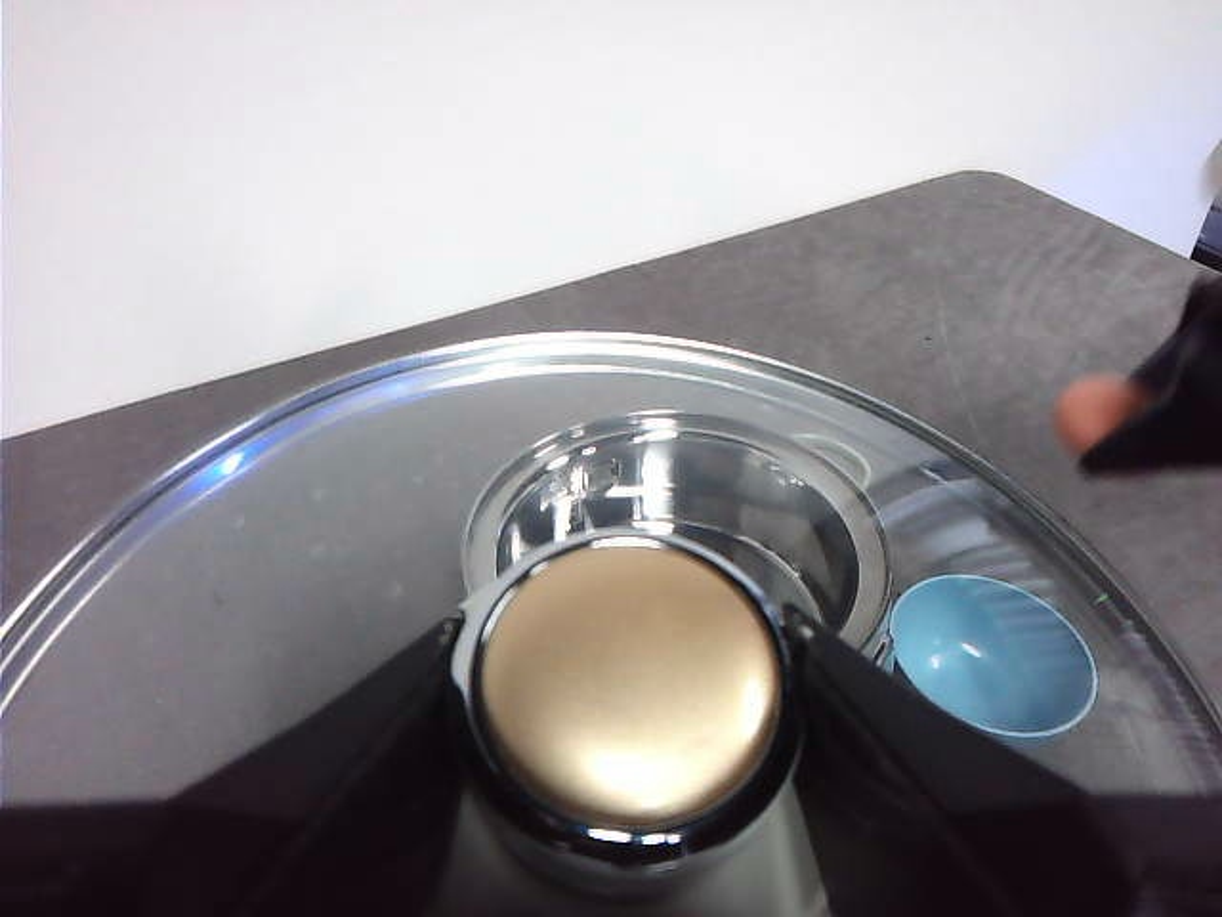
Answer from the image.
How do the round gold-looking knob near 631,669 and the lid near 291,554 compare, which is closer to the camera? the round gold-looking knob
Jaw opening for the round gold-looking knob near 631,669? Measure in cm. 3.5 cm
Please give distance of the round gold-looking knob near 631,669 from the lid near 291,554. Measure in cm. 11.7 cm
